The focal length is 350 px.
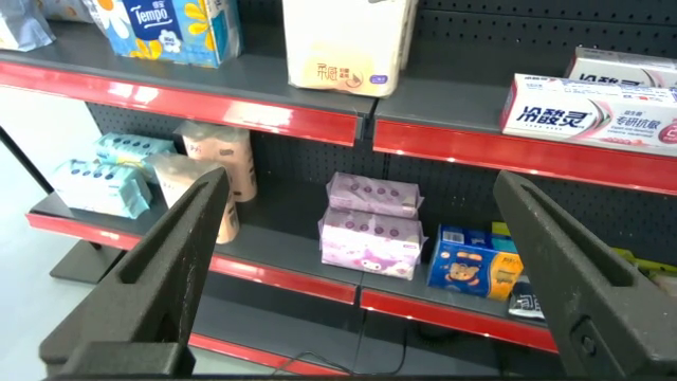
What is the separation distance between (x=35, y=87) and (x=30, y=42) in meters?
0.10

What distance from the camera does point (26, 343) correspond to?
1082mm

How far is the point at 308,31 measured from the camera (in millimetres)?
441

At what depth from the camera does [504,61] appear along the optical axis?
0.57 m

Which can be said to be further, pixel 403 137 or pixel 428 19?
pixel 428 19

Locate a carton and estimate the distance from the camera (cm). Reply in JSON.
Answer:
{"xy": [473, 262], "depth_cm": 64.2}

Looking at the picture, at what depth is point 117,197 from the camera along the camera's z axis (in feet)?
2.54

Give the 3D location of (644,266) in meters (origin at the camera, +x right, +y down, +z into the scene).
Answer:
(0.670, 0.153, 0.750)

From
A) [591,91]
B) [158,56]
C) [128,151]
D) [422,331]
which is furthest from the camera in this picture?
[422,331]

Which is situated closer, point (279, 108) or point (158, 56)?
point (279, 108)

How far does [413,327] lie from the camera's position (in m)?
1.00

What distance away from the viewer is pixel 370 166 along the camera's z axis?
86.1cm

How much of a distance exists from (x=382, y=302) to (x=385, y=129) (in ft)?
1.29

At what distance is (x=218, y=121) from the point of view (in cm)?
49.0

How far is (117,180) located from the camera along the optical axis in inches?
30.46

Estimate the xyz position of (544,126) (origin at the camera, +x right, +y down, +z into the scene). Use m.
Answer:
(0.240, -0.081, 0.399)

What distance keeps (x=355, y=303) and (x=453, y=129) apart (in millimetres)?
434

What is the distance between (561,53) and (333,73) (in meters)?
0.42
